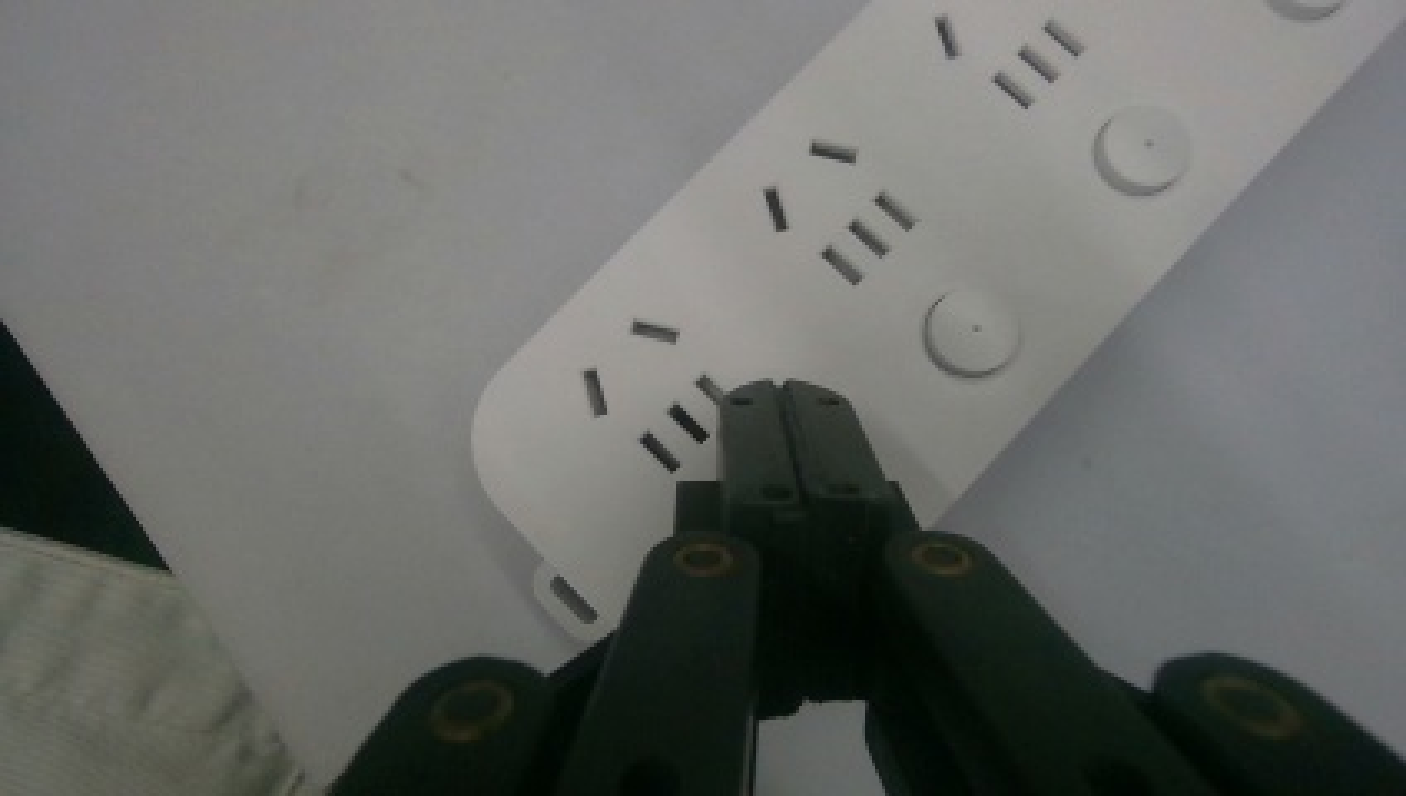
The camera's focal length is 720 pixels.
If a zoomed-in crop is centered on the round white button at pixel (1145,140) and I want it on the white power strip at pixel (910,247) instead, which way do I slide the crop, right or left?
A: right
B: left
B
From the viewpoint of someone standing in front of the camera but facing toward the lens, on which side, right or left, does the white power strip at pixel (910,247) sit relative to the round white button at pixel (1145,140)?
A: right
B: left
A
